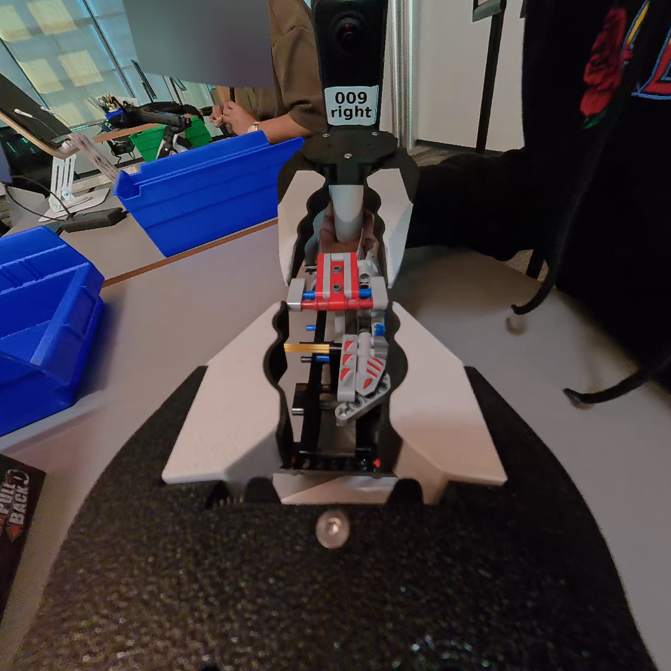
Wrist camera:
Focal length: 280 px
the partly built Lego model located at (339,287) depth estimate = 156 mm
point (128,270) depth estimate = 445 mm
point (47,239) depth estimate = 326 mm
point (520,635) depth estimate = 39 mm
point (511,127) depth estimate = 2374 mm
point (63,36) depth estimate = 4731 mm
